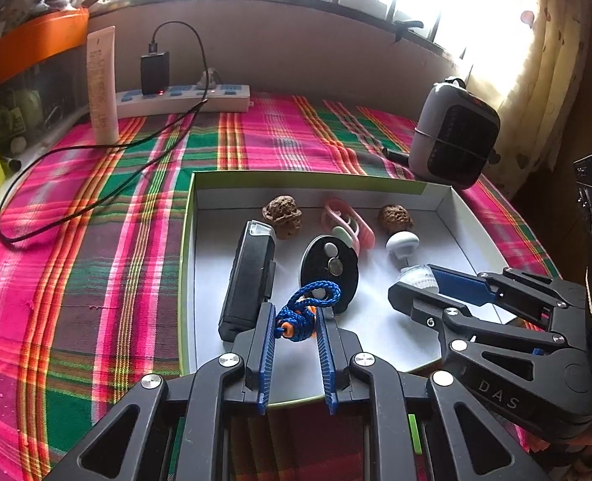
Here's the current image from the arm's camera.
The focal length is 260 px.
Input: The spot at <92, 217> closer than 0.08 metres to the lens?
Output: no
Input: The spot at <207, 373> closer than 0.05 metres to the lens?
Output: no
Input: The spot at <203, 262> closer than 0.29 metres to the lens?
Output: yes
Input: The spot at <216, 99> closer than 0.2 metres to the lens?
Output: no
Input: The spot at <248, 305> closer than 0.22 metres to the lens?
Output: yes
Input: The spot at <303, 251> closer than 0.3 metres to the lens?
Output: yes
